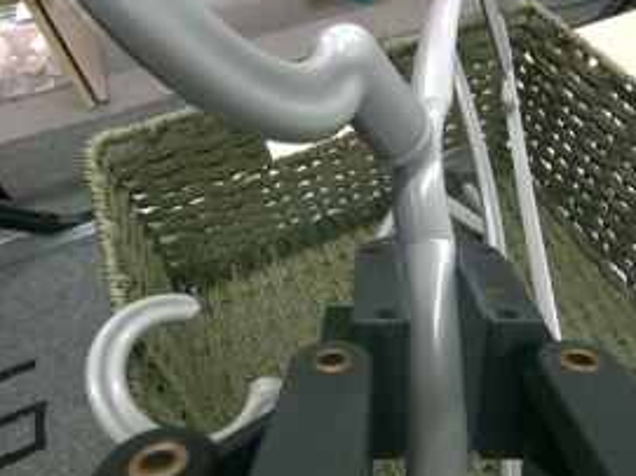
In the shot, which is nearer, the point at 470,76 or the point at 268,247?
the point at 470,76

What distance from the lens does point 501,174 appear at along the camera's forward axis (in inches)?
13.65

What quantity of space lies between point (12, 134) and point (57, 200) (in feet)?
1.195

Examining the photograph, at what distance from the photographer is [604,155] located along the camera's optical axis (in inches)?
10.30

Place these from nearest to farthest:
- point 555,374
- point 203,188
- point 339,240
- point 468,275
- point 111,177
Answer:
point 555,374, point 468,275, point 111,177, point 203,188, point 339,240

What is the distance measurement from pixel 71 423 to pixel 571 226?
991 mm

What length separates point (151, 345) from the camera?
20.4 centimetres

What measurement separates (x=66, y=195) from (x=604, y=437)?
150.8 cm

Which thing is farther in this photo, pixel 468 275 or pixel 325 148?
pixel 325 148

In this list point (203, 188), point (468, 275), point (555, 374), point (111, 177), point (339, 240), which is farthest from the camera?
point (339, 240)

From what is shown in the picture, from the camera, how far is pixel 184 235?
308mm

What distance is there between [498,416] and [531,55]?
275 millimetres

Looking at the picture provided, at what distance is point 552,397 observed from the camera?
63 mm

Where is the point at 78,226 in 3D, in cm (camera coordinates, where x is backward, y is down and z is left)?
(-131.8, -2.8, 57.6)

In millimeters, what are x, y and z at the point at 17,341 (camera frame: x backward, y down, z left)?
(-1135, 215, 618)

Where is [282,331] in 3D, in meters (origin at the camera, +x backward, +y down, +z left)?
(-0.301, 0.055, 0.020)

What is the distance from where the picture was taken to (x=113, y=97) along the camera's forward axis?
1.661m

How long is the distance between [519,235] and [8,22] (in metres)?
2.110

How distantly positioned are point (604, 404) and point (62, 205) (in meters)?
1.482

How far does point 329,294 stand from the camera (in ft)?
1.024

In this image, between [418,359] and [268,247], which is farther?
[268,247]

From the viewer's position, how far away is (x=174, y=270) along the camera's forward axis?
0.323 metres

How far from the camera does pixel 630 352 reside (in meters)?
0.259
